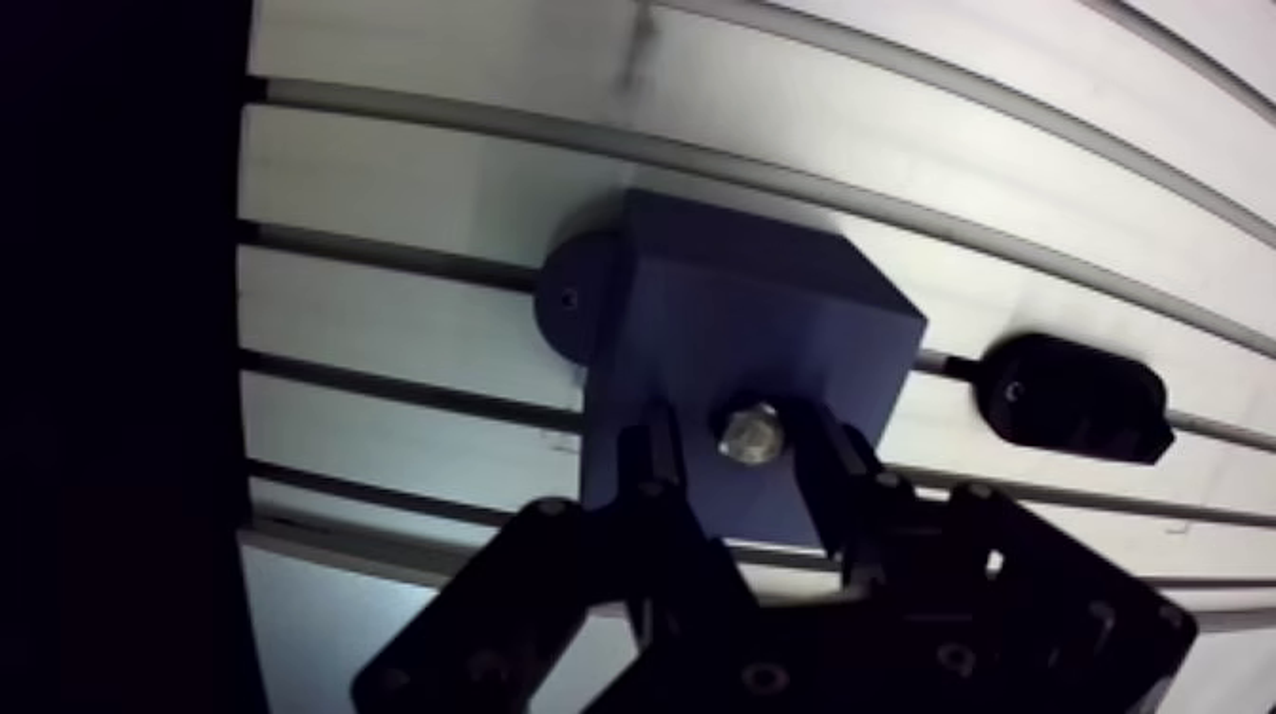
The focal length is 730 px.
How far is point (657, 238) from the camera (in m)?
0.178
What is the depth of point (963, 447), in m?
0.270
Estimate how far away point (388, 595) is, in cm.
28.3
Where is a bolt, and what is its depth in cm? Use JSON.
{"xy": [750, 445], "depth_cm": 17.5}
